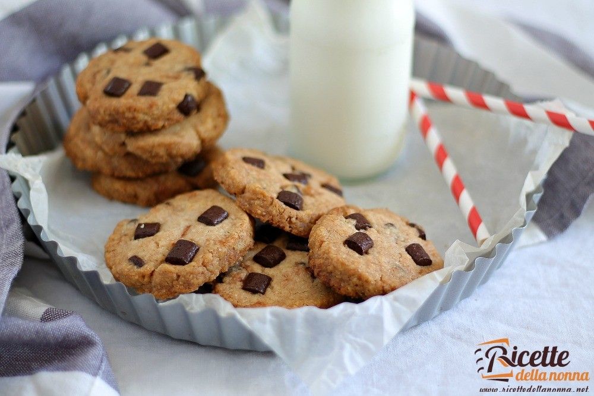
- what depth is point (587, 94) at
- 51.1 centimeters
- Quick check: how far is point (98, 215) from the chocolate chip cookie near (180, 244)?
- 8.7 centimeters
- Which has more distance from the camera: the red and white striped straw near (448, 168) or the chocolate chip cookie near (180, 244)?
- the red and white striped straw
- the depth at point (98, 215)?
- 45.1 centimeters
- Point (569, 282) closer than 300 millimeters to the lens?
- no
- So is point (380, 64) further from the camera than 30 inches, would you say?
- no
